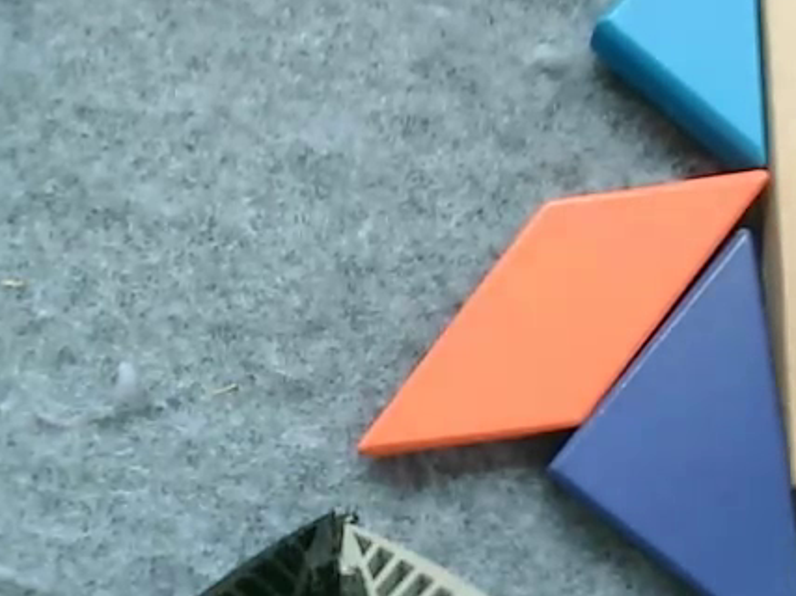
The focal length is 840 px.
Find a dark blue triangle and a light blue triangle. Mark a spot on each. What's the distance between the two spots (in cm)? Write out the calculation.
Dark blue triangle: pixel (703, 462), depth ≈ 12.2 cm
Light blue triangle: pixel (699, 53), depth ≈ 12.8 cm
Offset in the image plane ≈ 6.2 cm
Depth offset = 12.8 − 12.2 = 0.6 cm
Straight-line distance = √(offset in the image plane² + depth offset²) = √(6.2² + 0.6²) = 6.2 cm
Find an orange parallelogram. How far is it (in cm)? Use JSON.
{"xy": [565, 317], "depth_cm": 12.6}
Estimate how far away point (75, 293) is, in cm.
14.5
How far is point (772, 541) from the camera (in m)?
0.12
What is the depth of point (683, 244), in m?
0.12
